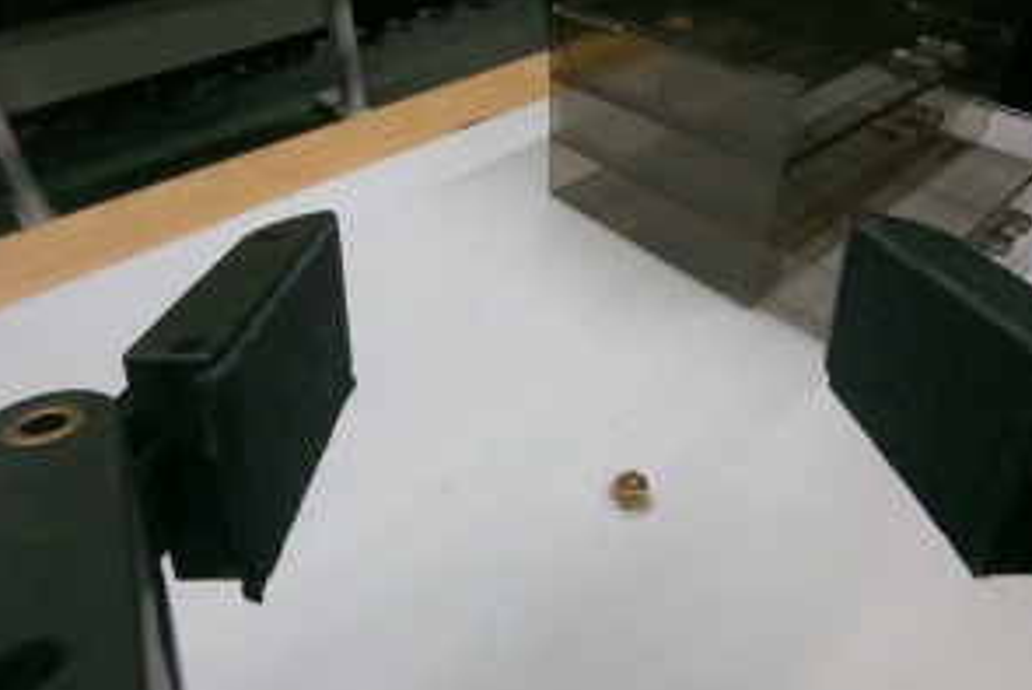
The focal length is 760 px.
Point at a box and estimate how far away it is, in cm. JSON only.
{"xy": [778, 75], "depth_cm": 28.1}
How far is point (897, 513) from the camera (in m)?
0.253
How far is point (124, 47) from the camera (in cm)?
153.2
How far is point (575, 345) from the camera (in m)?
0.320
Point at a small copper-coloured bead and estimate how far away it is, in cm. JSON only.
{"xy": [627, 488], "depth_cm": 25.7}
